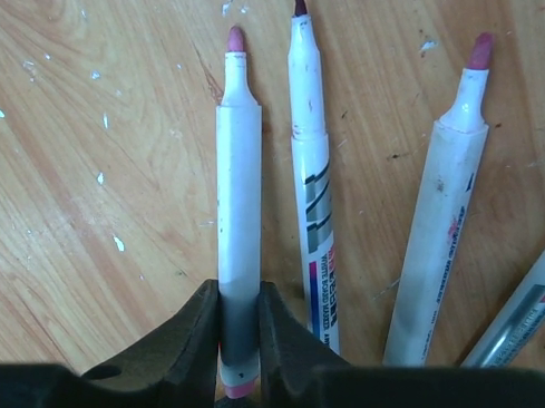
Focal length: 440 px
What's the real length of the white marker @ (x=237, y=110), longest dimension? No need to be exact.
Roughly 4 inches
